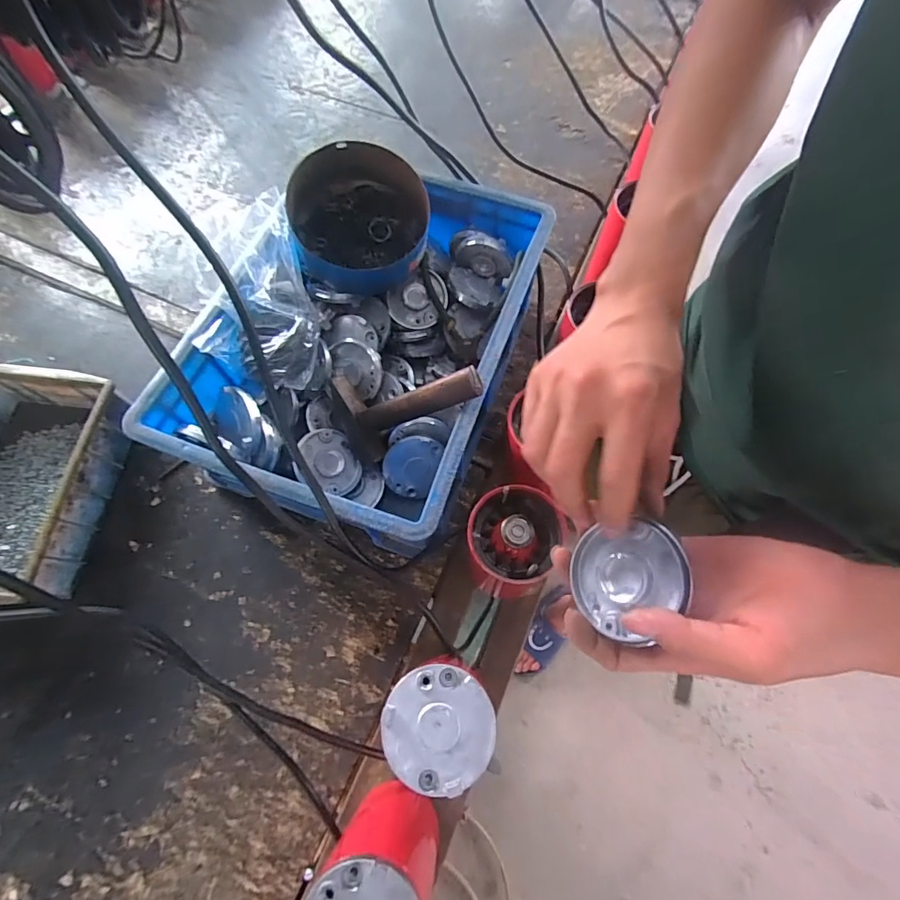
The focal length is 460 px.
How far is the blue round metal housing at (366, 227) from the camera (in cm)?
49.0
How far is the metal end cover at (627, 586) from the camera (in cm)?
27.7
